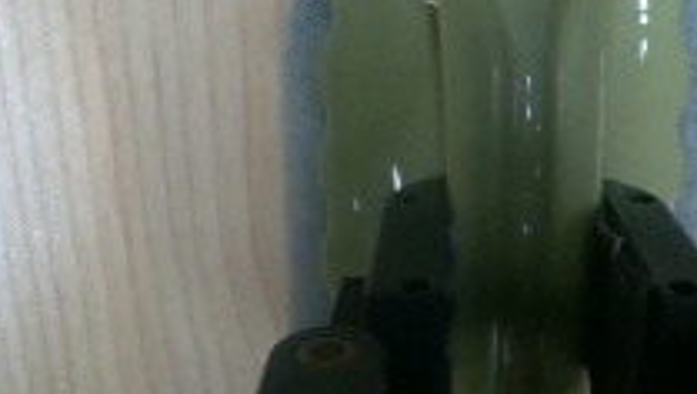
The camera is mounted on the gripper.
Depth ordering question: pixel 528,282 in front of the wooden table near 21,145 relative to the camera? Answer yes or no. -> yes
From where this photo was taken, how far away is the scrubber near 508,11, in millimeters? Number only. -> 90
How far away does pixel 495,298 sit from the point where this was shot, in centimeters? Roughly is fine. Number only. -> 9
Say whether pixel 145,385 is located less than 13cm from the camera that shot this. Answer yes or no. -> no
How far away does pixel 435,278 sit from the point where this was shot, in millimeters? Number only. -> 78
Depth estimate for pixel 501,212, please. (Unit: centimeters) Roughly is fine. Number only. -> 9
